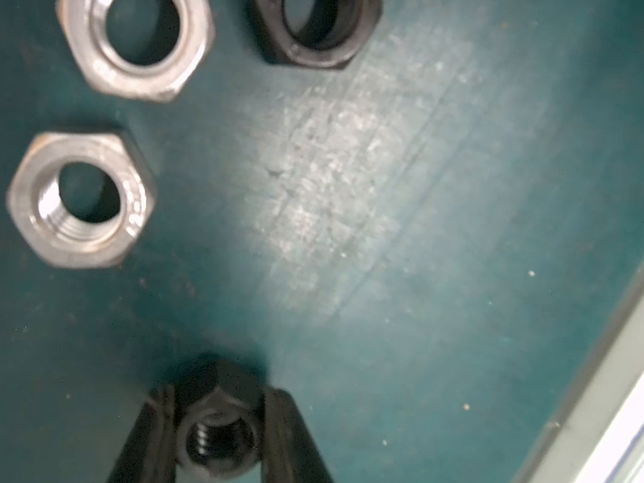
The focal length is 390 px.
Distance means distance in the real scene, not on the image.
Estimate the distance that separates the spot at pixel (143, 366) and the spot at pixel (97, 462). 2.8 centimeters
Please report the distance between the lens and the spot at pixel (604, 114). 10.6 centimeters
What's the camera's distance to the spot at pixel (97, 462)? 9.4 centimeters
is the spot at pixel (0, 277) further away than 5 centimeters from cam yes
